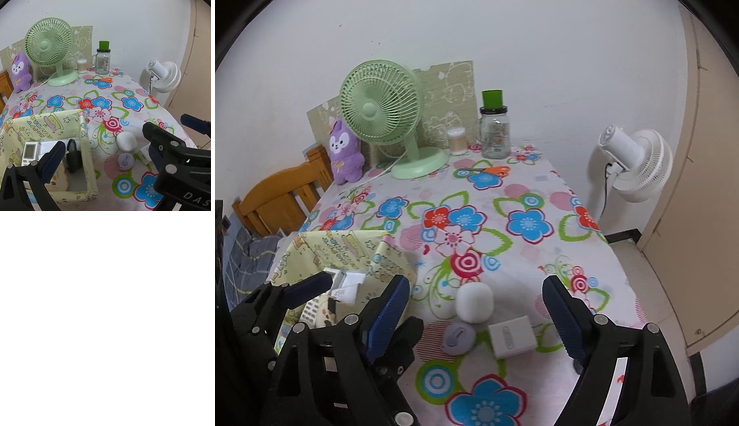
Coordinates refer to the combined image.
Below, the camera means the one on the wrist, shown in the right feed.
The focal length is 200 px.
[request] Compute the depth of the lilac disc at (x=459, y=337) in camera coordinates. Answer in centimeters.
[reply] 20.3 cm
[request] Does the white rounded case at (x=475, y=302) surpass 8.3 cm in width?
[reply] no
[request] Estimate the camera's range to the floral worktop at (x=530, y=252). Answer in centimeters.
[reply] 29.4 cm
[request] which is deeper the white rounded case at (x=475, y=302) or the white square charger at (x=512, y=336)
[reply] the white rounded case
